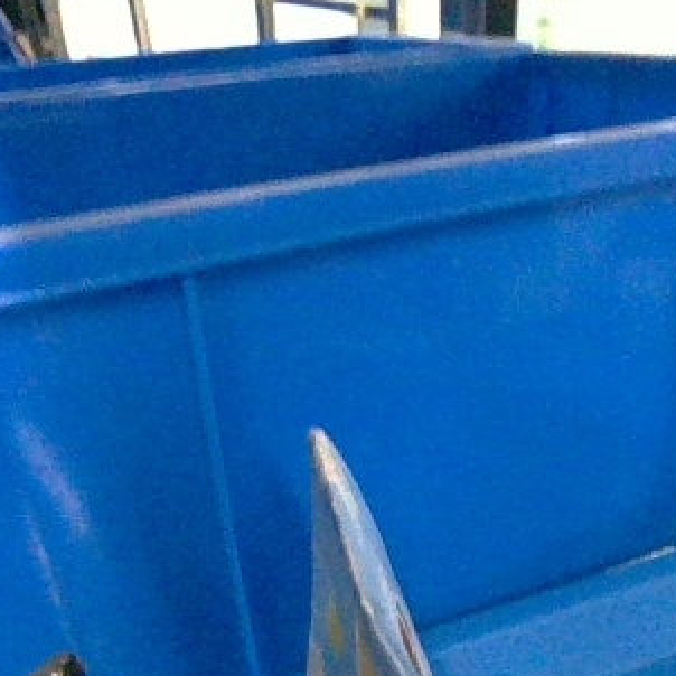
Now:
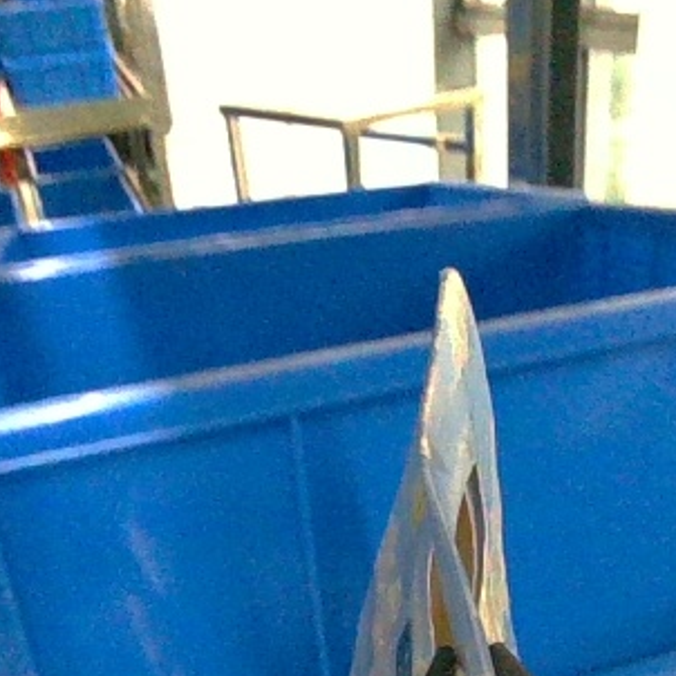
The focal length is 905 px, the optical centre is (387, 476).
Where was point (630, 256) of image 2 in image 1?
[581, 111]
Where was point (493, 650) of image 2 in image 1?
on the gripper
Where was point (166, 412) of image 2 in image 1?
[24, 268]
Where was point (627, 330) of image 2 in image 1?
[610, 167]
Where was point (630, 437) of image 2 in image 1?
[606, 305]
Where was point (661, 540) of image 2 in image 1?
[636, 429]
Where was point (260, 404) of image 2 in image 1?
[143, 254]
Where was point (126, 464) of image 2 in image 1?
out of view
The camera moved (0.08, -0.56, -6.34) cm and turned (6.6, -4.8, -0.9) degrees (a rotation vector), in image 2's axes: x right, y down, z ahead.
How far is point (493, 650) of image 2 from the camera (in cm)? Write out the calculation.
Same point in image 1: it moves with the camera, so can't triangulate
Depth: about 9.2 cm
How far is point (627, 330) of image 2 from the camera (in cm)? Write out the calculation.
Same point in image 1: (610, 167)
Lens distortion: small
Without the rotation = (610, 167) rotated by (-6.6, 4.8, 0.9) degrees = (688, 278)
Parallax in x = 688 - 627 = 61 px
Pixels from centre = 688 - 387 = 301 px
Depth = (focal length * move right - pixels from centre * move ahead) / parallax = (905 * 0.08 - 301 * (-6.34)) / 61 = (72.4 - (-1908.34)) / 61 = 1980.74 / 61 = 32.5 cm
